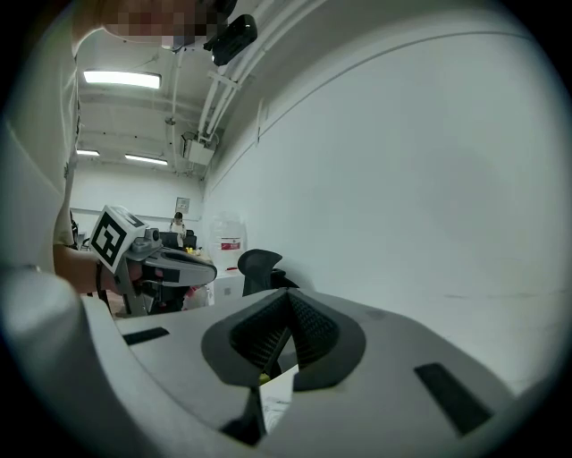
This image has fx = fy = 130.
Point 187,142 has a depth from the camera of 84.7 inches.
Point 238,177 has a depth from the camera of 60.4 inches.
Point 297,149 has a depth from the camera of 30.1 inches.
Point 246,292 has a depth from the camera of 32.0 inches.
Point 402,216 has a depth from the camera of 14.0 inches.
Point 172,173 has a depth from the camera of 147.8 inches.
